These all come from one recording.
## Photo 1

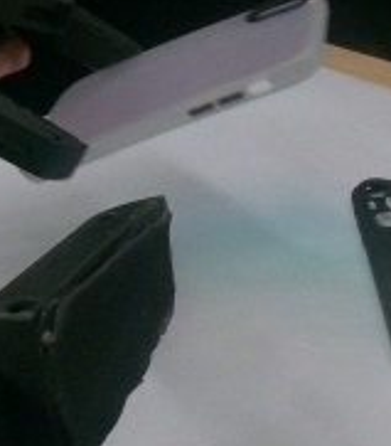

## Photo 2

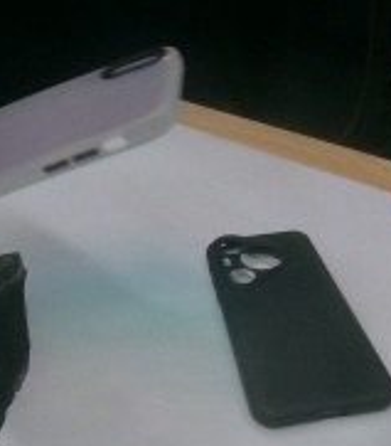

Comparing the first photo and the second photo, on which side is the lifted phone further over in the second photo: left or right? left
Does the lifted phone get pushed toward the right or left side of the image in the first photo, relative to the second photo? right
